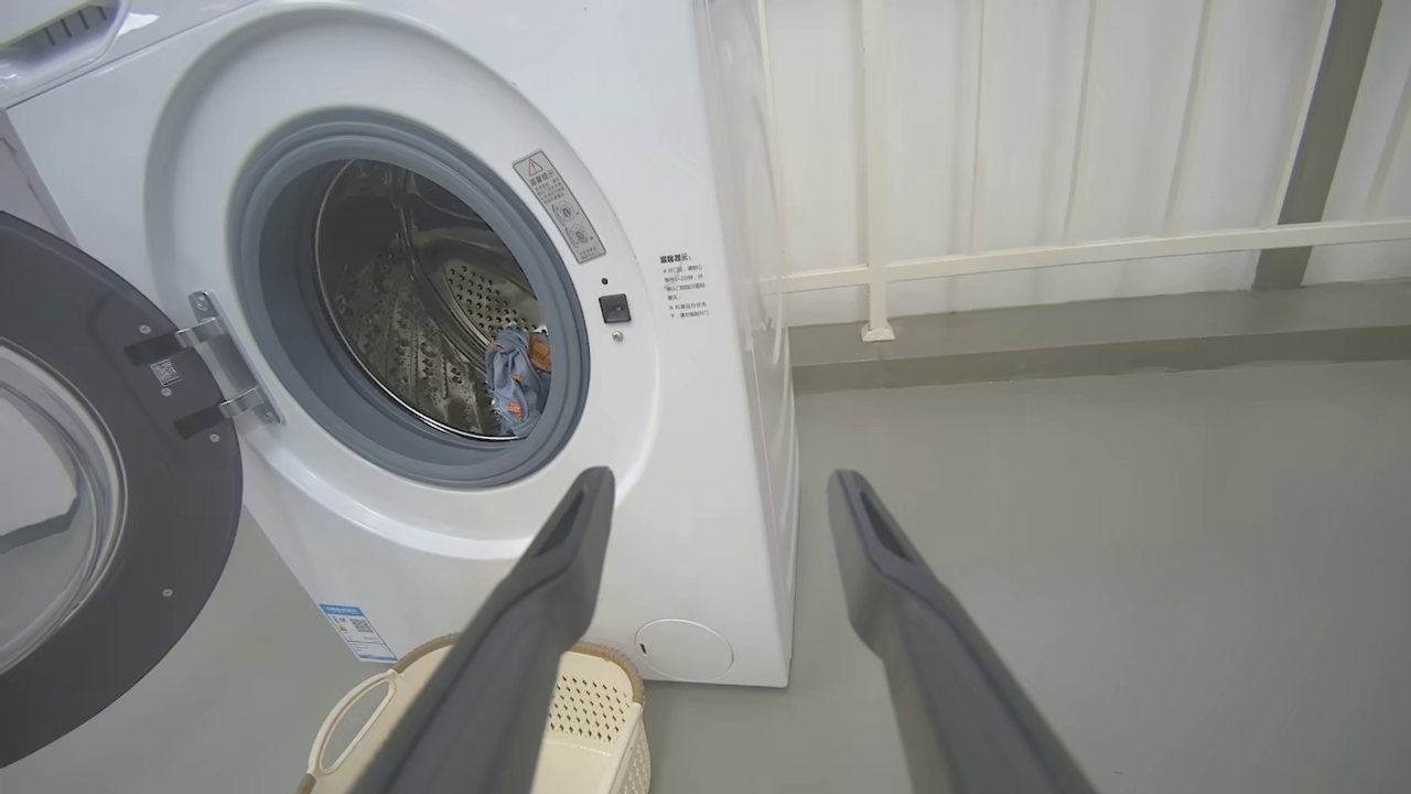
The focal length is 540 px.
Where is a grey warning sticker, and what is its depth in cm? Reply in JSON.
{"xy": [536, 169], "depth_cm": 36.6}
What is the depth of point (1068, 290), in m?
1.125
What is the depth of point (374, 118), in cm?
36.8
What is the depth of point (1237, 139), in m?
0.915
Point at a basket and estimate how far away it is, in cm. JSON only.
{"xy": [595, 693], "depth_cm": 52.4}
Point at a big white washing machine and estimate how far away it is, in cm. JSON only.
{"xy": [291, 147], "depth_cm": 38.9}
